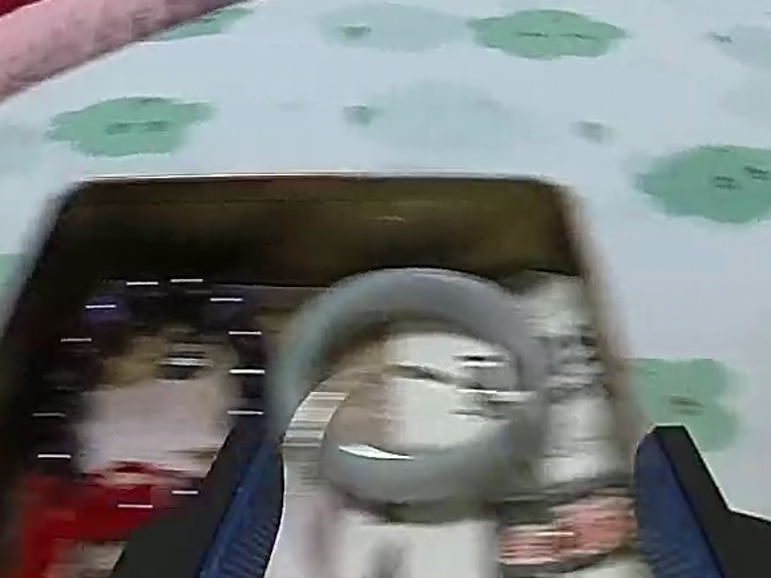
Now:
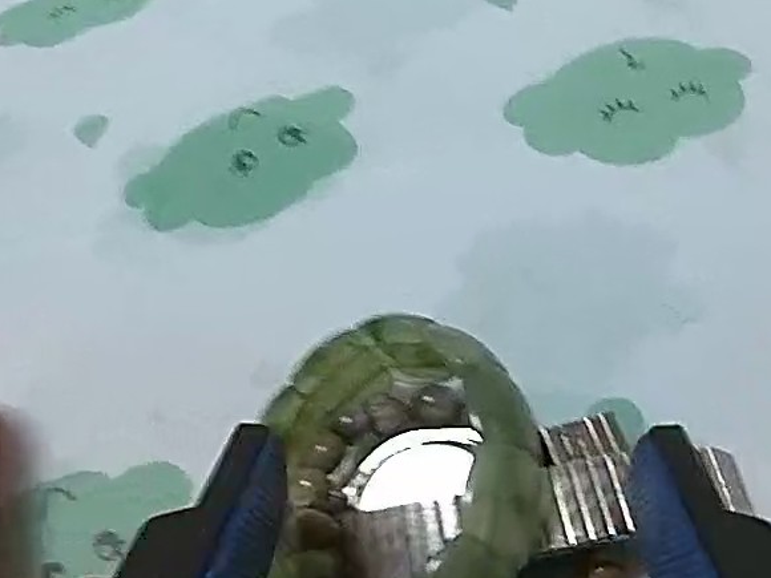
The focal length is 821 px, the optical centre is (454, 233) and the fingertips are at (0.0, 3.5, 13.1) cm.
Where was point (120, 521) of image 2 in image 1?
[688, 391]
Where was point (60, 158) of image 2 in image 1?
[570, 144]
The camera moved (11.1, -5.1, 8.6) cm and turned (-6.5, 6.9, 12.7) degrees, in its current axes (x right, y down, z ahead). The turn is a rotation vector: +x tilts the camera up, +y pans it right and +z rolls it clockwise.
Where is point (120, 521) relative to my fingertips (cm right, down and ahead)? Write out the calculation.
Match in image 1: (688, 391)
Lens distortion: too large to triangulate
Estimated depth ≈ 14.7 cm
Right of the camera ≈ -6.7 cm
Down from the camera ≈ 5.8 cm
Offset = (right, down, depth) − fingertips = (-6.7, 5.8, 14.7) − (0.0, 3.5, 13.1) = (-6.7, 2.3, 1.6) cm
Would the fingertips close on that exact spot? no
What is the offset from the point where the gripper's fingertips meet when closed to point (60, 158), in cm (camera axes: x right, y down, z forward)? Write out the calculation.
Match in image 1: (570, 144)
Lens distortion: too large to triangulate
Estimated depth ≈ 21.9 cm
Right of the camera ≈ -11.5 cm
Down from the camera ≈ -2.2 cm
Offset = (right, down, depth) − fingertips = (-11.5, -2.2, 21.9) − (0.0, 3.5, 13.1) = (-11.5, -5.7, 8.8) cm
Would the fingertips close on that exact spot? no
